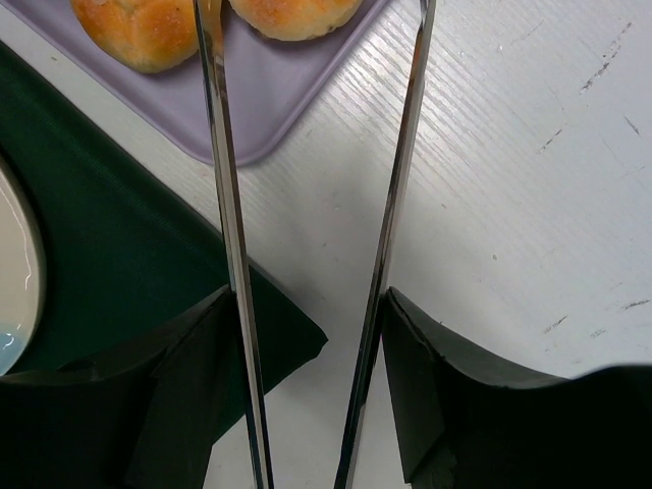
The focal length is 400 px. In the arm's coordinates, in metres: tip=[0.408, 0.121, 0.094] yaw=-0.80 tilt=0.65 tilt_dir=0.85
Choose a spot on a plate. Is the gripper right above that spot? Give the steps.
Plate: pixel (21, 250)
Going straight down, the gripper lands at: (324, 246)
Gap right in the picture ≈ -0.169 m
Gap up in the picture ≈ -0.002 m
Picture right, in the arm's axes = (cos(yaw), sin(yaw)) = (cos(-0.80), sin(-0.80)) = (0.697, -0.717)
Picture up, in the arm's axes = (-sin(yaw), cos(yaw)) = (0.717, 0.697)
Move = gap right * picture right + gap up * picture up = -0.169 * (0.697, -0.717) + (-0.002) * (0.717, 0.697) = (-0.119, 0.120) m
Target = tip + move = (0.408, 0.121) + (-0.119, 0.120) = (0.289, 0.241) m
Length of the move = sqrt((-0.119)^2 + 0.120^2) = 0.169 m
Lined up (within 0.02 m)? 0.169 >= 0.02, so no
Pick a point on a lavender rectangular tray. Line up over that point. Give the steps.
Lavender rectangular tray: pixel (275, 78)
Going straight down, the gripper lands at: (324, 246)
Gap right in the picture ≈ -0.025 m
Gap up in the picture ≈ 0.088 m
Picture right, in the arm's axes = (cos(yaw), sin(yaw)) = (cos(-0.80), sin(-0.80)) = (0.697, -0.717)
Picture up, in the arm's axes = (-sin(yaw), cos(yaw)) = (0.717, 0.697)
Move = gap right * picture right + gap up * picture up = -0.025 * (0.697, -0.717) + 0.088 * (0.717, 0.697) = (0.046, 0.079) m
Target = tip + move = (0.408, 0.121) + (0.046, 0.079) = (0.454, 0.200) m
Length of the move = sqrt(0.046^2 + 0.079^2) = 0.091 m
Lined up already (within 0.02 m)? 0.091 >= 0.02, so no
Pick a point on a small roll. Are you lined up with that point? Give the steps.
Small roll: pixel (148, 35)
Going straight down, the gripper lands at: (324, 246)
Gap right in the picture ≈ -0.074 m
Gap up in the picture ≈ 0.101 m
Picture right, in the arm's axes = (cos(yaw), sin(yaw)) = (cos(-0.80), sin(-0.80)) = (0.697, -0.717)
Picture up, in the arm's axes = (-sin(yaw), cos(yaw)) = (0.717, 0.697)
Move = gap right * picture right + gap up * picture up = -0.074 * (0.697, -0.717) + 0.101 * (0.717, 0.697) = (0.021, 0.123) m
Target = tip + move = (0.408, 0.121) + (0.021, 0.123) = (0.429, 0.244) m
Length of the move = sqrt(0.021^2 + 0.123^2) = 0.125 m
Lined up (within 0.02 m)? 0.125 >= 0.02, so no
